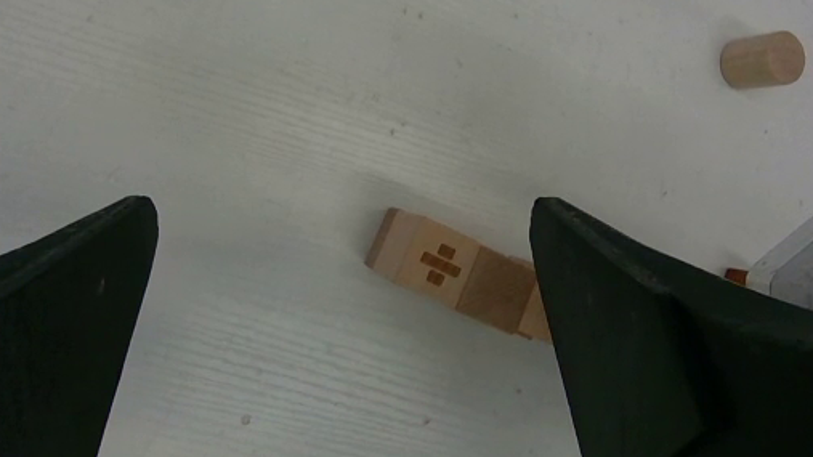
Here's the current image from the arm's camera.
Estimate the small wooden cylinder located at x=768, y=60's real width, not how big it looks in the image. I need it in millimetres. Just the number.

29

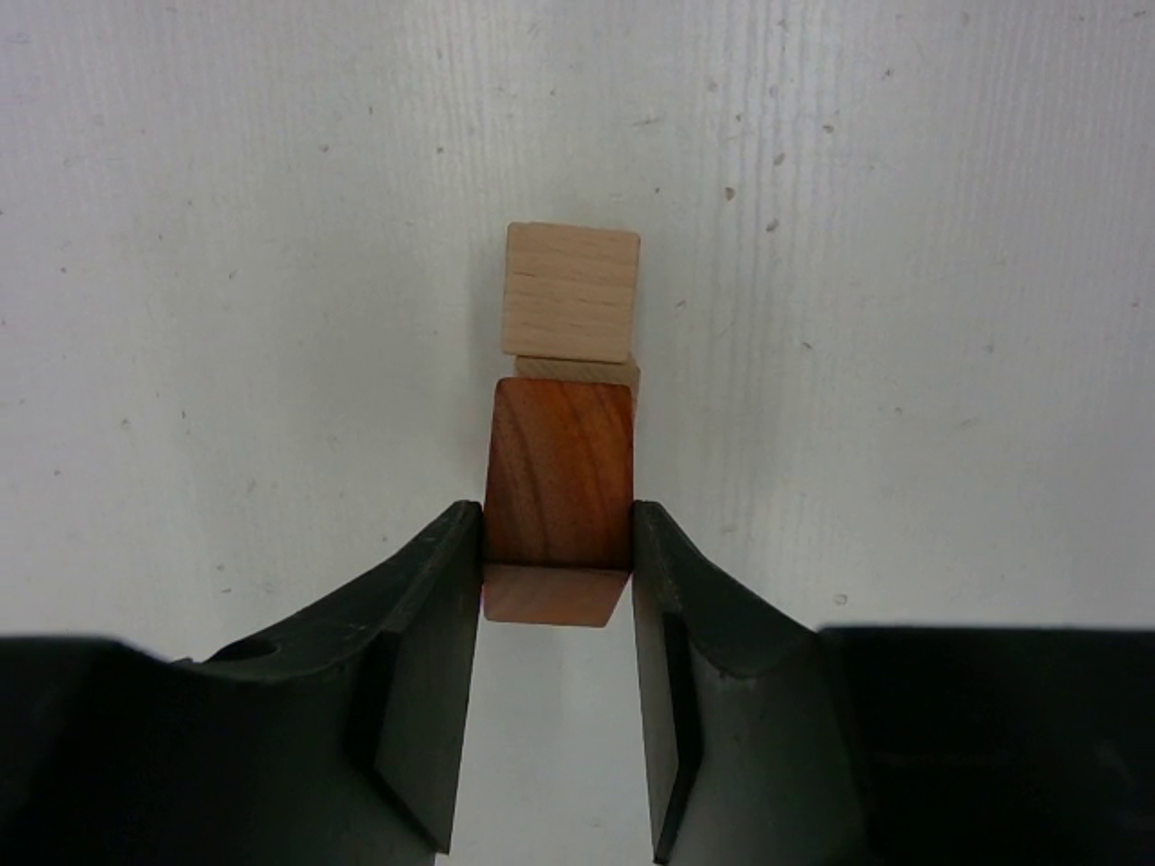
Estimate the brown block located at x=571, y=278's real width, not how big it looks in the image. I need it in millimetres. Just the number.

29

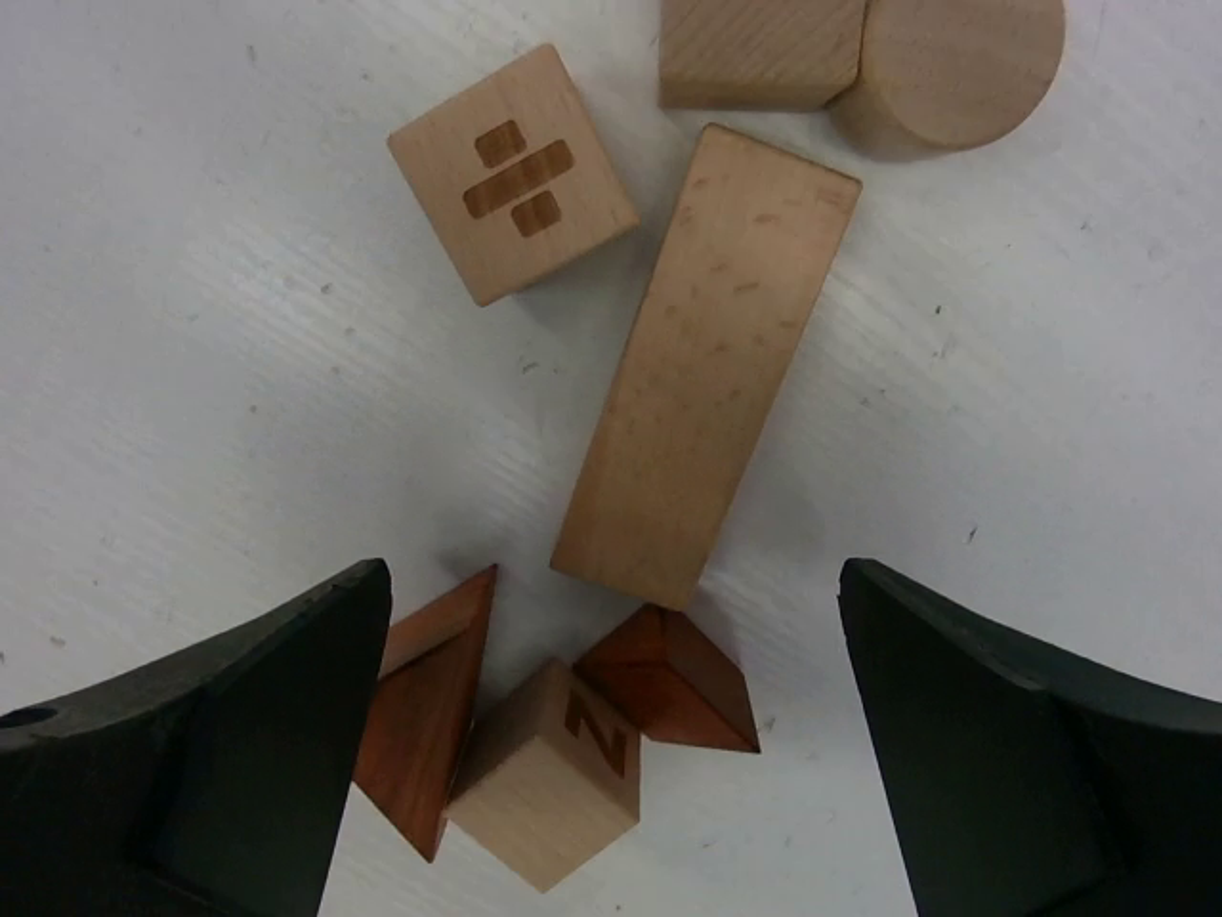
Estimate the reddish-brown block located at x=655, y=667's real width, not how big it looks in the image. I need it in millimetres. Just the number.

25

